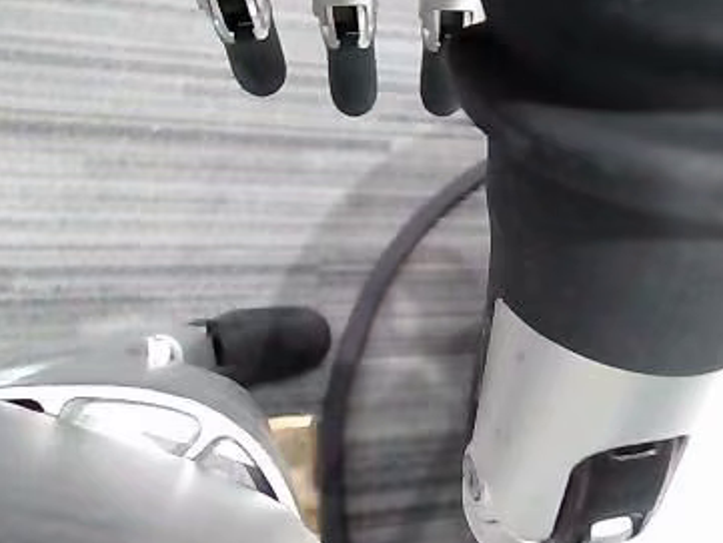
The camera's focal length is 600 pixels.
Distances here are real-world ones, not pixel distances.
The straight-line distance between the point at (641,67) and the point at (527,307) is 3 centimetres.
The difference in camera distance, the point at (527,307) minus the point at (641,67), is 2 centimetres.
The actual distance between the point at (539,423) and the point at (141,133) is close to 59 centimetres.
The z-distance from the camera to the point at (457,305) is 62 centimetres.
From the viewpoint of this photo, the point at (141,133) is 60 centimetres away.
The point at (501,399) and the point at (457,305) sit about 55 centimetres from each other.
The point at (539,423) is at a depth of 8 centimetres.
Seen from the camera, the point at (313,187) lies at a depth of 62 centimetres.
